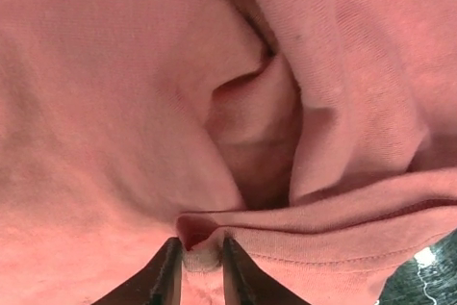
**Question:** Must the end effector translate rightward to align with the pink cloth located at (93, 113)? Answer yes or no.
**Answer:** No.

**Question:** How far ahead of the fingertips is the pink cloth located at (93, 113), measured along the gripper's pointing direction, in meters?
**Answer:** Looking down the gripper's axis, the fingertips are behind the pink cloth located at (93, 113) by 0.011m.

